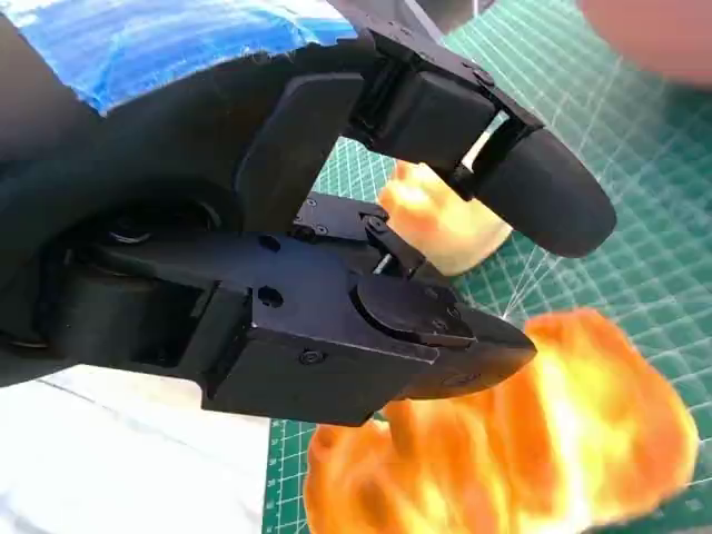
Input: What is the depth value of the bun at (x=445, y=221) (inches)?
Output: ~8.0 inches.
Input: How much farther from the camera is point (x=594, y=94) than point (x=688, y=137) (inches)?
Output: ~2.1 inches.
Input: How much further from the lens than point (x=552, y=299) is point (x=520, y=66) (inches)?
Output: ~5.2 inches.
Input: Am I right that point (x=152, y=235) is closer to the camera than point (x=296, y=427), or not? (Y/N)
Output: Y.
